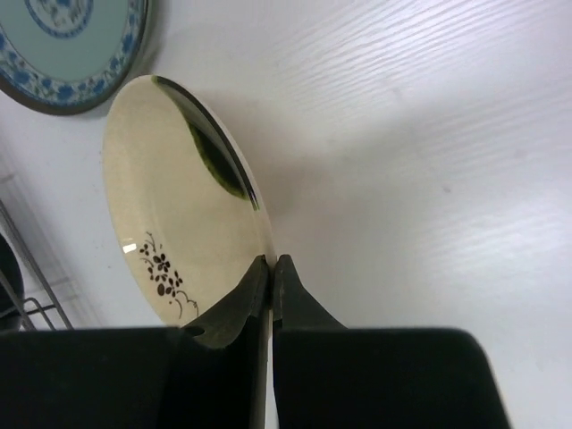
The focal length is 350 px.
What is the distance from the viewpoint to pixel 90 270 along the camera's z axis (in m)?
0.28

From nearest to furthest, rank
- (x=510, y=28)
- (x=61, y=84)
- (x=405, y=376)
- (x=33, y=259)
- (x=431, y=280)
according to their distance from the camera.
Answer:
(x=405, y=376), (x=510, y=28), (x=431, y=280), (x=61, y=84), (x=33, y=259)

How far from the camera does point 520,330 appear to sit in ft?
0.64

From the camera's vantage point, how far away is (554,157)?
16.3 centimetres

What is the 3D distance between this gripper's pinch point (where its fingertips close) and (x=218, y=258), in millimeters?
52

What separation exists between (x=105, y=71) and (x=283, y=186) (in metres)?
0.13

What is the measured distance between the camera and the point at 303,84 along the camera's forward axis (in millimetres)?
186

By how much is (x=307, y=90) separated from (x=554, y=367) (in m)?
0.20

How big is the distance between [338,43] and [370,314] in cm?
15.5

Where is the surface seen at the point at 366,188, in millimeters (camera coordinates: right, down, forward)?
(43, -16, 194)

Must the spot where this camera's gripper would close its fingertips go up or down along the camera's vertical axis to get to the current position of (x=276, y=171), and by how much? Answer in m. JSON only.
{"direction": "up", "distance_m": 0.046}

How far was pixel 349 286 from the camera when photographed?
8.50 inches

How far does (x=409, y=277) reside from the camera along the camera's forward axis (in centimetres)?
20.3

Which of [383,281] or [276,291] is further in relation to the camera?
[383,281]

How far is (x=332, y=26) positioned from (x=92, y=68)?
150 mm

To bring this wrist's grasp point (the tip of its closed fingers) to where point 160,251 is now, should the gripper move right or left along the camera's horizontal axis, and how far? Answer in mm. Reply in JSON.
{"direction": "left", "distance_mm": 72}

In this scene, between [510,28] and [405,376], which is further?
[510,28]

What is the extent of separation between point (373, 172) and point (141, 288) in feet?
0.51

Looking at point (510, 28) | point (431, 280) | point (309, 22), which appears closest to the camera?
point (510, 28)

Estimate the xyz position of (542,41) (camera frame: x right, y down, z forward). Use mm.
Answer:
(110, -76, 151)

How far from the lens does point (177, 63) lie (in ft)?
0.67

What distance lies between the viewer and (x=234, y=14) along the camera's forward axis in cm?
18.5

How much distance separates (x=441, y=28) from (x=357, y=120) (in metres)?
0.06

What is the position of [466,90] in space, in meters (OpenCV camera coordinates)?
(0.084, -0.060, 0.165)

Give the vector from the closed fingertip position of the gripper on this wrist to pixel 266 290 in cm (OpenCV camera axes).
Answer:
(-0.1, 0.3, -4.3)

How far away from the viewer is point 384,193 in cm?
19.2

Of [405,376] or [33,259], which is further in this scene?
[33,259]
